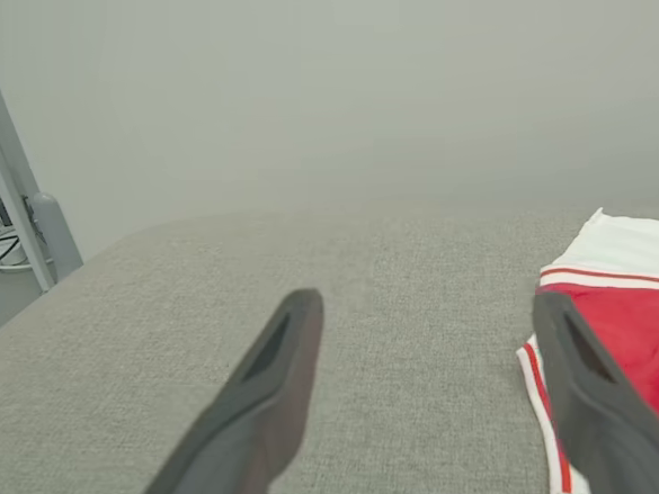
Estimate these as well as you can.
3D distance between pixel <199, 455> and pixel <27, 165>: 105.0 centimeters
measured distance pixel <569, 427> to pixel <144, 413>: 24.7 centimeters
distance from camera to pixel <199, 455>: 7.3 centimeters
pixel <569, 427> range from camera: 7.6 centimeters
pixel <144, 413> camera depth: 28.4 centimeters
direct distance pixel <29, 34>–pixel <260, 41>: 34.2 centimeters
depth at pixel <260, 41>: 75.1 centimeters
